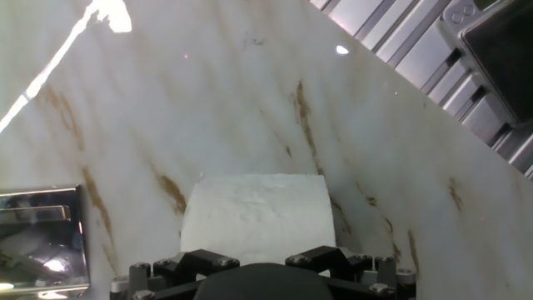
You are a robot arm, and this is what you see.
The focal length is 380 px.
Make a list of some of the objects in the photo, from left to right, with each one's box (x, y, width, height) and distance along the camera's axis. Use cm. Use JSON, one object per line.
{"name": "silver metal rack", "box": [310, 0, 223, 180], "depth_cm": 34.9}
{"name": "black electronic device", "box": [462, 0, 71, 123], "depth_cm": 33.2}

